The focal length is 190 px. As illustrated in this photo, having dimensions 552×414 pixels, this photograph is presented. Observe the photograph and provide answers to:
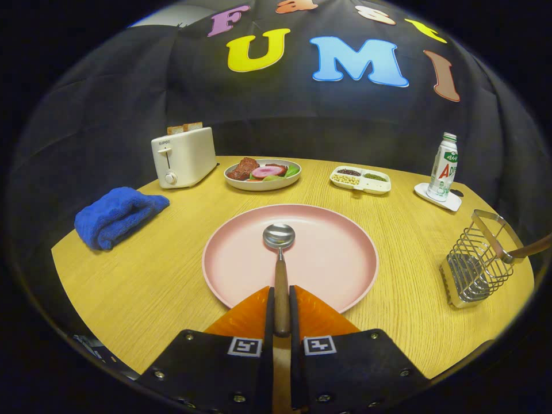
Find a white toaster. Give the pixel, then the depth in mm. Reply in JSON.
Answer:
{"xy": [182, 156], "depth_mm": 442}

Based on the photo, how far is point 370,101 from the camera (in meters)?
0.524

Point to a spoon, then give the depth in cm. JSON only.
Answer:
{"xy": [279, 253], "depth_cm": 22.0}

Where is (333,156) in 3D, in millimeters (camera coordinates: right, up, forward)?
(226, 235, 704)

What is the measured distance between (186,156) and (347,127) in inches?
22.30

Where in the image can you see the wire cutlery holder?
[477, 265]

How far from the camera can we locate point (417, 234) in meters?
0.267

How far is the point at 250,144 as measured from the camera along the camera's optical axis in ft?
2.619

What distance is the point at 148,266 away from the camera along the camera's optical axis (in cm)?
23.1

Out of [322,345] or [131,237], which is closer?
[322,345]

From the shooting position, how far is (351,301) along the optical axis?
15.6 centimetres

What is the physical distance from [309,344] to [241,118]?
2.846ft

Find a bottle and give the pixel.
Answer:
[443, 168]

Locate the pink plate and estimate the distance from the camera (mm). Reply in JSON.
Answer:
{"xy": [336, 259], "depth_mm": 230}

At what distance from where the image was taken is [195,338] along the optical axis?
0.060 m

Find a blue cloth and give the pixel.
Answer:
(115,216)

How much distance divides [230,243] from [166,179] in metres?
0.352

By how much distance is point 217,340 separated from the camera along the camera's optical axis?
2.42 inches

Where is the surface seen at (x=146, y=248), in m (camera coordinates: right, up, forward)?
(-0.231, -0.080, 0.271)

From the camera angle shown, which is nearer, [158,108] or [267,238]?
[267,238]

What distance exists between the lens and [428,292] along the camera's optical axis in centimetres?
15.1

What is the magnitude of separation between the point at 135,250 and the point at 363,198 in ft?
1.641

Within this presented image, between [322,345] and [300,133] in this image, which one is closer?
[322,345]
